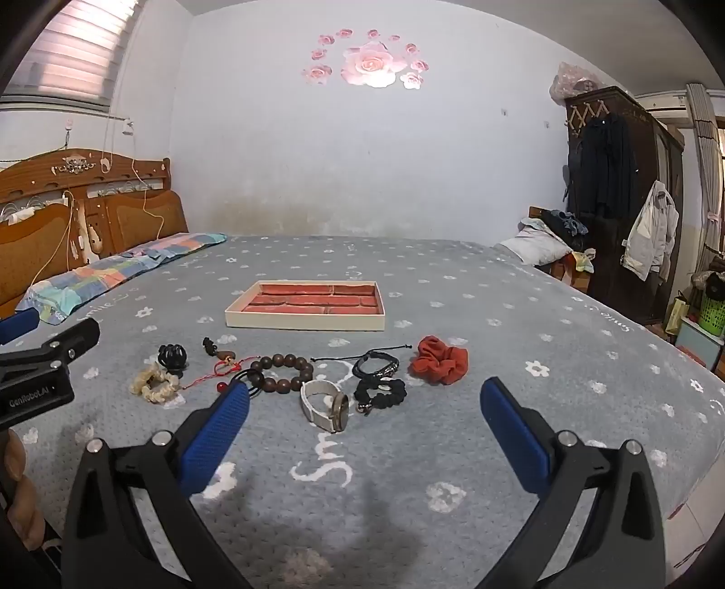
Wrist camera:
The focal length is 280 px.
(1) Between point [151, 127] and point [549, 171], how far is it?
a: 0.68 m b: 2.94 m c: 1.81 m d: 1.11 m
Solution: b
(2) What's the length of the vector from point [456, 214] to point [453, 513]?
a: 1.12 m b: 3.08 m c: 1.86 m
Solution: c
(3) Which object lies further away from the lens, point [191, 205] or point [453, 513]?
a: point [453, 513] b: point [191, 205]
Solution: b
(4) Judging by depth only, is point [297, 309] nearer to the viewer than point [549, 171]?
a: Yes b: No
Solution: a
(5) From where this photo was taken, how far away is point [456, 214]?
a: 1.78 m b: 3.18 m c: 5.68 m
Solution: a
